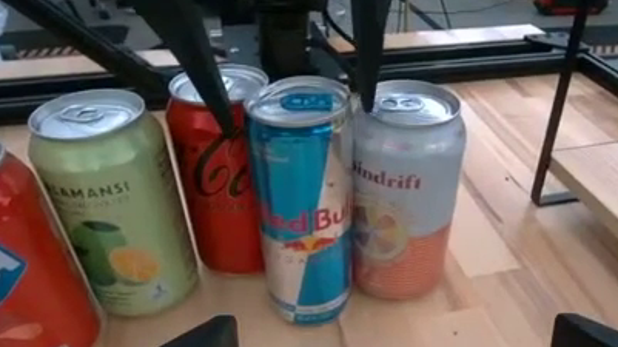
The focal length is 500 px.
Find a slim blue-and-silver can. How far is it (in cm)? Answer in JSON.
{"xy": [301, 198], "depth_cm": 24.6}
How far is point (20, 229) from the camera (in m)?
0.222
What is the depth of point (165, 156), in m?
0.269
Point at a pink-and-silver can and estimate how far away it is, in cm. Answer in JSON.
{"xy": [403, 190], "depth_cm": 26.5}
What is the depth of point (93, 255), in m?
0.271
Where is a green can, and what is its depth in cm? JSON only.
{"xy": [117, 198], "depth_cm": 25.0}
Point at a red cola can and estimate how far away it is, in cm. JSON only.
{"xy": [211, 175], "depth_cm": 27.9}
